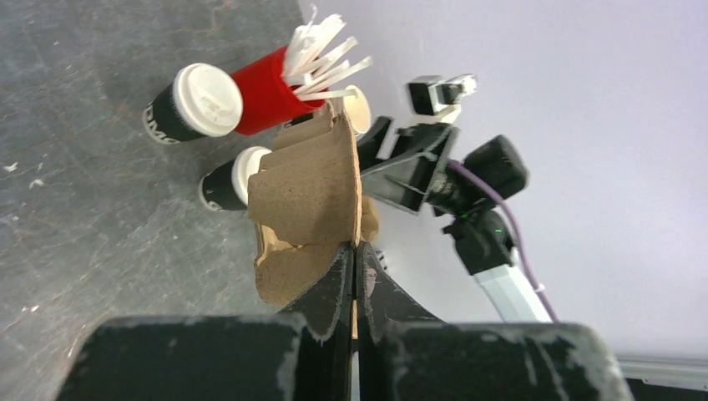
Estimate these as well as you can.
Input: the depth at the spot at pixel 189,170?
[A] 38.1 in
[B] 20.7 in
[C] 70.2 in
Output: [B]
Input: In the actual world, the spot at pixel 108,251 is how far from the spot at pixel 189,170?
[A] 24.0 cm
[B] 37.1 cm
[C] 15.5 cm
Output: [C]
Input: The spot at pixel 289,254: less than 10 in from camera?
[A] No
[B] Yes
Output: [B]
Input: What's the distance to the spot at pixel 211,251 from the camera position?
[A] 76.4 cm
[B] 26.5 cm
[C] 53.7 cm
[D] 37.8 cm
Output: [C]
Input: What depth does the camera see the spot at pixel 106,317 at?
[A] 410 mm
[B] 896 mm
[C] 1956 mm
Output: [A]
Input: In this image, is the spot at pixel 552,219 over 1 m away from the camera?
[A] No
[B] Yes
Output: [A]
